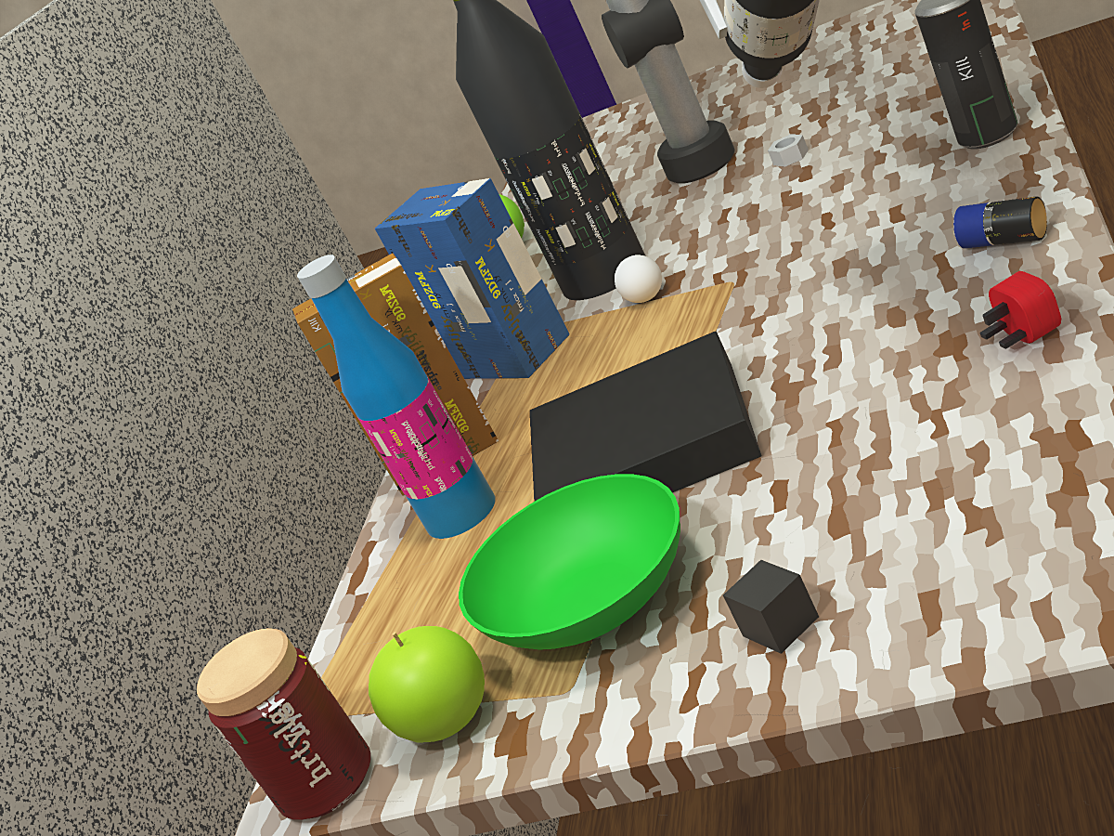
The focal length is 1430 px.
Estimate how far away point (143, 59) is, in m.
1.631
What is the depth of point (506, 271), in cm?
124.2
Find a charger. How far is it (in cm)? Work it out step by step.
Pixel: (1021, 309)
Edge pixels: (981, 334), (1051, 290)
Size in pixels = √((1051 - 981)² + (334 - 290)²) = 83 px
True size ≈ 5.6 cm
Distance = focal length · true size / size in pixels = 1430 · 5.6 / 83 = 96.5 cm
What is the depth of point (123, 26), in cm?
161.4
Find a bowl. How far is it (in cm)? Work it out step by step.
Pixel: (573, 563)
Edge pixels: (466, 618), (679, 512)
Size in pixels = √((679 - 466)² + (618 - 512)²) = 238 px
True size ≈ 15.4 cm
Distance = focal length · true size / size in pixels = 1430 · 15.4 / 238 = 92.5 cm
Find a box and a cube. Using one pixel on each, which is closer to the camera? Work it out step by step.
Box: pixel (647, 423), depth ≈ 103.8 cm
Cube: pixel (770, 606), depth ≈ 81.2 cm
Compare the depths: 81.2 < 103.8
Closer: cube
